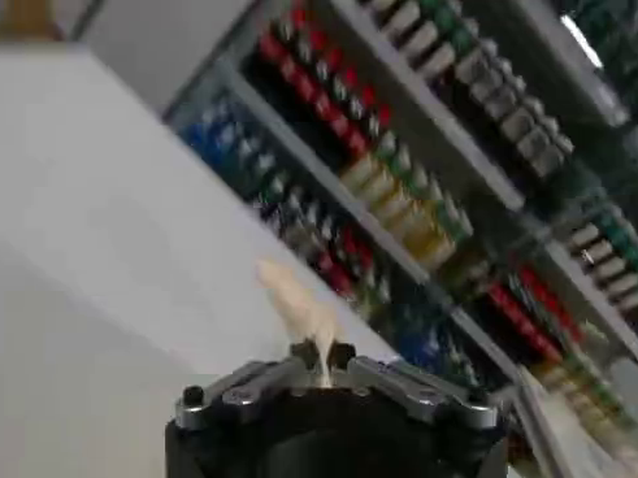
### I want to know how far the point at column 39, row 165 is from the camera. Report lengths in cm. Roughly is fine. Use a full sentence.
Seen from the camera, the point at column 39, row 165 lies at a depth of 33 cm.

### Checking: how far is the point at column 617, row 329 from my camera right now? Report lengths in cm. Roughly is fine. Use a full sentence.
The distance from the camera to the point at column 617, row 329 is 146 cm.

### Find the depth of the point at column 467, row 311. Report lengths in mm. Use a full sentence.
The estimated depth of the point at column 467, row 311 from the camera is 1423 mm.

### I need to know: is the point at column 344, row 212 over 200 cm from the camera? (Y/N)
N

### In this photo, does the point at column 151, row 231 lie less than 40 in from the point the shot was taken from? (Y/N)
Y

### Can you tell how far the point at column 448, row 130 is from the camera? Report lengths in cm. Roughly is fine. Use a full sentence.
The point at column 448, row 130 appears at a camera distance of 122 cm.

